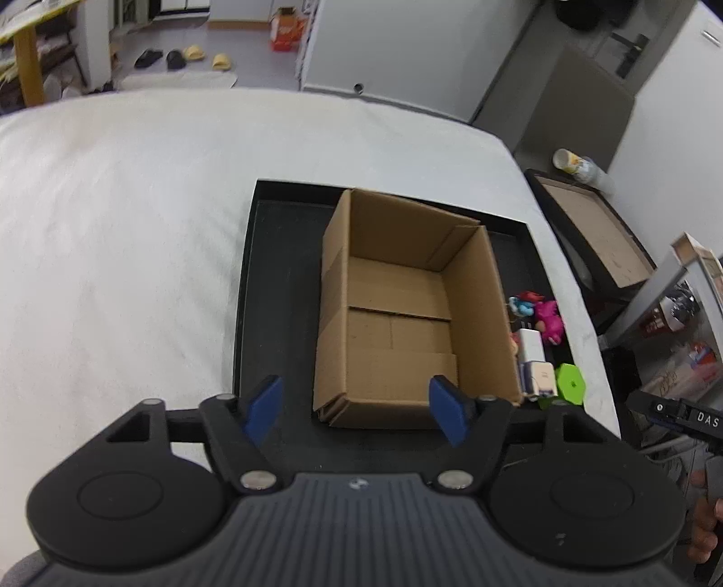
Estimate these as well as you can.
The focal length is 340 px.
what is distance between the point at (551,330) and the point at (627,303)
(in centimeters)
Around 34.6 centimeters, point to point.
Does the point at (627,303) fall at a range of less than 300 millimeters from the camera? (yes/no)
No
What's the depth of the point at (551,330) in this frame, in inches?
15.2 inches from the camera.
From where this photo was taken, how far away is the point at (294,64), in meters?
Estimated at 1.563 meters.
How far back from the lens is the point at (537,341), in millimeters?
Close to 385 millimeters.
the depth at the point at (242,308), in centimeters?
30.4 centimeters or so.
